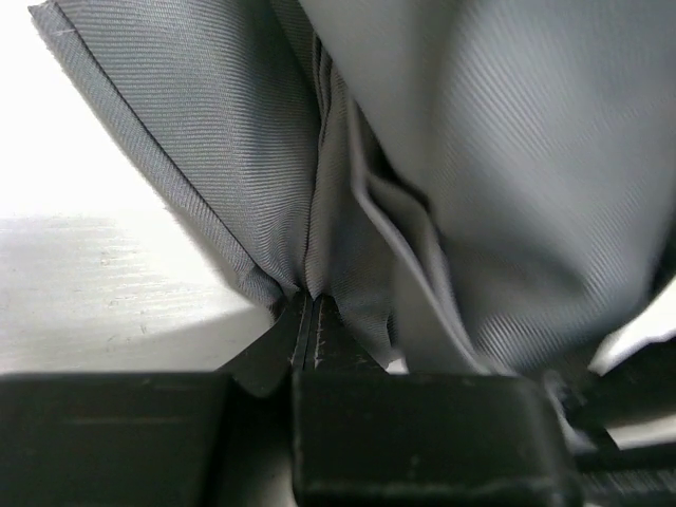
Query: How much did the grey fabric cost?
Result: Can't tell from the photo
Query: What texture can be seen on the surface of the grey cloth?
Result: Fine parallel ribbed lines
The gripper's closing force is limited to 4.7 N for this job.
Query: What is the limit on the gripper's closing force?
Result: 4.7 N
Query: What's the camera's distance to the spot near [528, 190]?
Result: 8.9cm
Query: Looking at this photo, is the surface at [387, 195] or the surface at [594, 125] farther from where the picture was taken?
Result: The surface at [387, 195]
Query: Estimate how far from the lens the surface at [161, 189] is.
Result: 11.5cm
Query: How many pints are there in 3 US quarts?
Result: 6 pints
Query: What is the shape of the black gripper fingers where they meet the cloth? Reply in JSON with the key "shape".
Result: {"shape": "tapered"}
